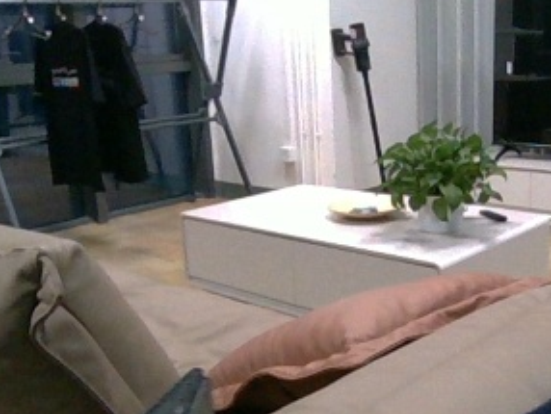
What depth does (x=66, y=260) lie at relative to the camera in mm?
639

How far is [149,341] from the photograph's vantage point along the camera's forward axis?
743 mm

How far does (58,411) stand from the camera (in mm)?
663

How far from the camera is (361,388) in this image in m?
0.759

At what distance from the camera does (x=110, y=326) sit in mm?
677

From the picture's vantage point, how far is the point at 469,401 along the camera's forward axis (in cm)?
66.3

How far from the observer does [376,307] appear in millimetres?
1063

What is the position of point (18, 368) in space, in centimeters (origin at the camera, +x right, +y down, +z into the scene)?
(-21.1, 13.4, 64.6)

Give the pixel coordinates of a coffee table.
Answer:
(345, 235)

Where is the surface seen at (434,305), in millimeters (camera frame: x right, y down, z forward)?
(226, 140, 1072)

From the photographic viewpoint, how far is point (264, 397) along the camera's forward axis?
104.6 cm
